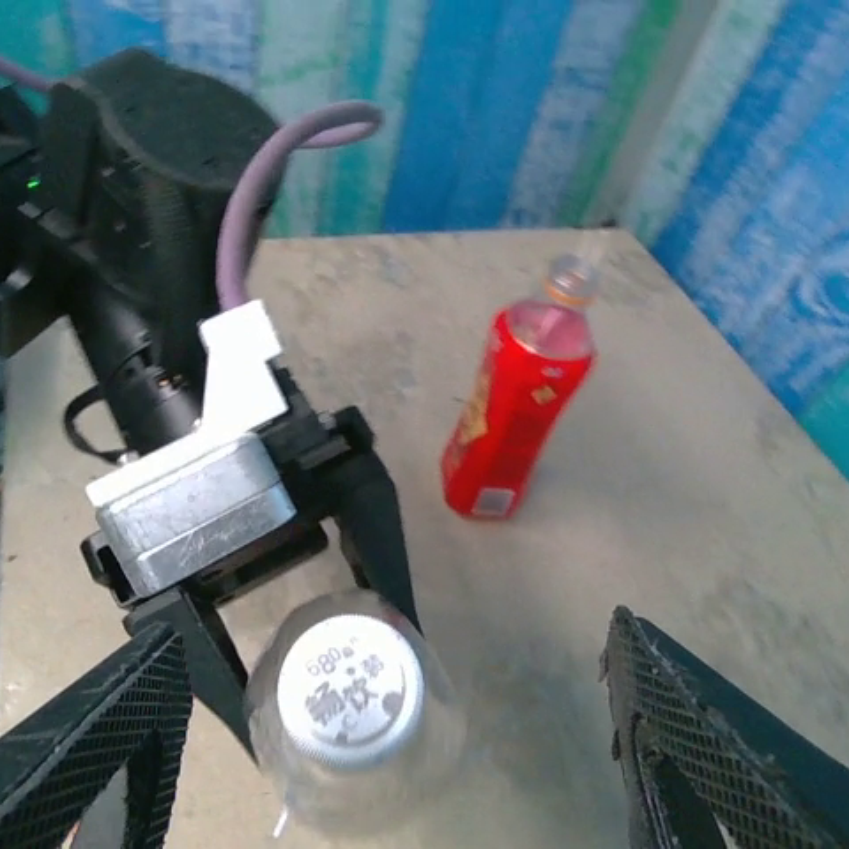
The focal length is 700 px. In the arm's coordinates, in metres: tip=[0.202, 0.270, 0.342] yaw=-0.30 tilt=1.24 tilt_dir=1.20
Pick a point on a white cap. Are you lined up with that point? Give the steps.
White cap: pixel (345, 685)
Where the gripper would land if lowered vertically: (344, 765)
Gap right in the picture: about -0.001 m
Gap up in the picture: about 0.013 m
Picture right, in the arm's axes = (cos(yaw), sin(yaw)) = (cos(-0.30), sin(-0.30)) = (0.955, -0.296)
Picture up, in the arm's axes = (-sin(yaw), cos(yaw)) = (0.296, 0.955)
Move = gap right * picture right + gap up * picture up = -0.001 * (0.955, -0.296) + 0.013 * (0.296, 0.955) = (0.003, 0.013) m
Goal = tip + move = (0.202, 0.270) + (0.003, 0.013) = (0.205, 0.283) m
Distance to move = sqrt(0.003^2 + 0.013^2) = 0.013 m
Lined up (within 0.02 m)? 0.013 < 0.02, so yes
